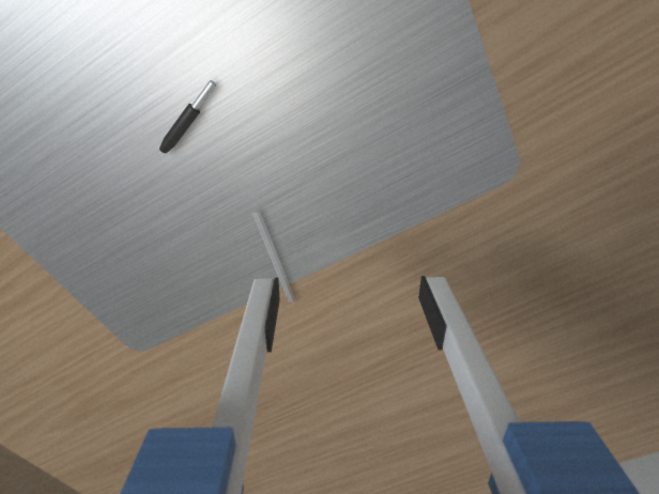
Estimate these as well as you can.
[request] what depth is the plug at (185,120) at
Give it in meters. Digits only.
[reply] 0.207
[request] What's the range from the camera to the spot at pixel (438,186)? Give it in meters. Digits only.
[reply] 0.230
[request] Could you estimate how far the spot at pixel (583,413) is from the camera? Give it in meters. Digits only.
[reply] 0.326
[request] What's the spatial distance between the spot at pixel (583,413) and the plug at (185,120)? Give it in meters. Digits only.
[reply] 0.382
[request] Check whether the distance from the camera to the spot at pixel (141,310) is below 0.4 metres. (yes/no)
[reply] yes
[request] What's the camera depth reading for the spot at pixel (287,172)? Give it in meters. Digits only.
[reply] 0.228
